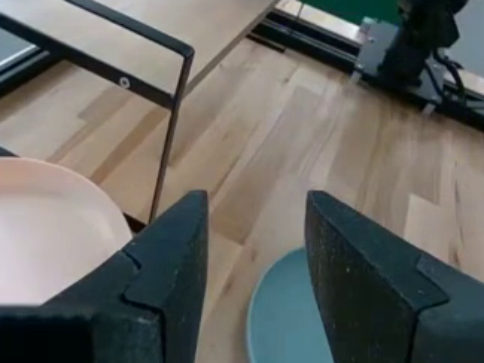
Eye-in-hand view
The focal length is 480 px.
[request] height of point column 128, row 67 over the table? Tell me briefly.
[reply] It's 14.8 cm up.
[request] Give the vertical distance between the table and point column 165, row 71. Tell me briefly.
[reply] Its height is 14.7 cm.
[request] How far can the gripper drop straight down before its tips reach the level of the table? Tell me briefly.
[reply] I'd estimate 24.3 cm.
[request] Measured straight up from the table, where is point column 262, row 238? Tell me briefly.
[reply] Its height is 0.0 cm.
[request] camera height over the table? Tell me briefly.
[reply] The camera is at 32.2 cm.
